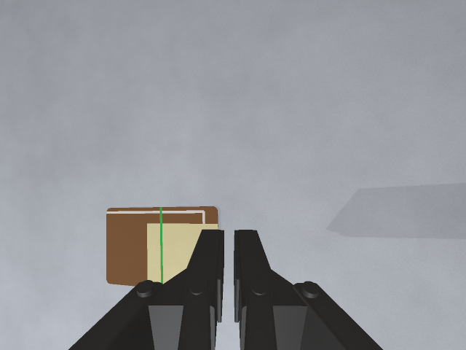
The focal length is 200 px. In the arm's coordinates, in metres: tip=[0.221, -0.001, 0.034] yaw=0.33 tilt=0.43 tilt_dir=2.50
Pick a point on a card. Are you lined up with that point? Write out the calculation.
Card: pixel (153, 241)
Going straight down, the gripper lands at: (240, 233)
Error right in the image ≈ -0.061 m
Error up in the image ≈ -0.010 m
Image right, in the arm's axes = (cos(yaw), sin(yaw)) = (cos(0.33), sin(0.33)) = (0.946, 0.324)
Image up, in the arm's axes = (-sin(yaw), cos(yaw)) = (-0.324, 0.946)
Move = error right × image right + error up × image up = -0.061 × (0.946, 0.324) + (-0.010) × (-0.324, 0.946) = (-0.054, -0.029) m
Goal = tip + move = (0.221, -0.001) + (-0.054, -0.029) = (0.167, -0.030) m
Length of the move = √((-0.054)² + (-0.029)²) = 0.061 m
Lined up (within 0.02 m)? 0.061 ≥ 0.02, so no
